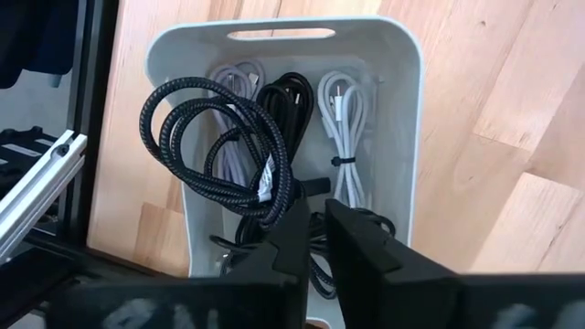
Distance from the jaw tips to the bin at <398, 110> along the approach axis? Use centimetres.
In the pointing direction, the distance still to close between the jaws and the bin at <398, 110> is 8.7 centimeters.
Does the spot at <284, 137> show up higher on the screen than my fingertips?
Yes.
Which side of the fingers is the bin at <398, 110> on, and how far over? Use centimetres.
Taken left-right from the claw, the bin at <398, 110> is located 5.4 centimeters to the right.
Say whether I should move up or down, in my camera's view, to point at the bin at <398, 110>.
From the wrist cam's viewpoint, getting the tool on the bin at <398, 110> means going up.
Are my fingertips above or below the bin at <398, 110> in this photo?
The fingertips appear below the bin at <398, 110> in the photo.
